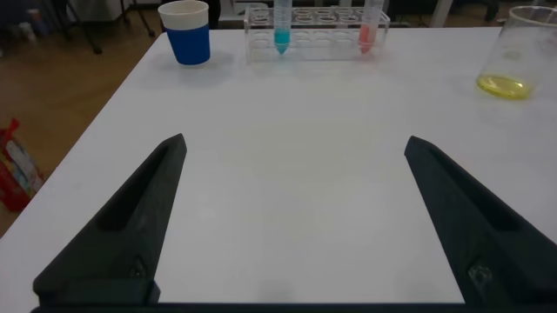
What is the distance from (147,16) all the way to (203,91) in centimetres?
317.5

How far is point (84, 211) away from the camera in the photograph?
27.2cm

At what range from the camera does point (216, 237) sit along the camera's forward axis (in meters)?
0.252

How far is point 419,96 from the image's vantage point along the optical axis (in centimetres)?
42.0

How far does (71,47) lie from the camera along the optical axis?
234.7cm

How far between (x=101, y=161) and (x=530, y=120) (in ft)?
1.804

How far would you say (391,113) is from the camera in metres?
0.388

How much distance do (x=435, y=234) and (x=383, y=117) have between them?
177mm

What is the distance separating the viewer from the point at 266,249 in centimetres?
24.4

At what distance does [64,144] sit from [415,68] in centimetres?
161.9

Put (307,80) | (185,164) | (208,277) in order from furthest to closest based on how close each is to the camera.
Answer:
1. (307,80)
2. (185,164)
3. (208,277)

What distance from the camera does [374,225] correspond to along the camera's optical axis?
10.24 inches

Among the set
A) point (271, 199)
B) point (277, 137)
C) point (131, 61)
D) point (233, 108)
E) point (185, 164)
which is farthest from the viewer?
point (131, 61)

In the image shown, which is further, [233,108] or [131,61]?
[131,61]

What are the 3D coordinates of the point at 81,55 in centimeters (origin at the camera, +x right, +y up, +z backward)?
(-154.3, 80.5, -222.9)

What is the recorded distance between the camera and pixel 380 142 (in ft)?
1.130

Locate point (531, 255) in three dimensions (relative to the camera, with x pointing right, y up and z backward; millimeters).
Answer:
(68, -26, -74)

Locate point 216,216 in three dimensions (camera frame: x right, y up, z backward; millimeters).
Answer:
(-55, -58, -267)

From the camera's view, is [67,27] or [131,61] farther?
[67,27]

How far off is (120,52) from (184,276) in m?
2.520

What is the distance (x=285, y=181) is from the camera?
0.979 ft

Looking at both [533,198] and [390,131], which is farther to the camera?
[390,131]

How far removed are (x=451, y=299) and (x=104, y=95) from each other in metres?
2.043
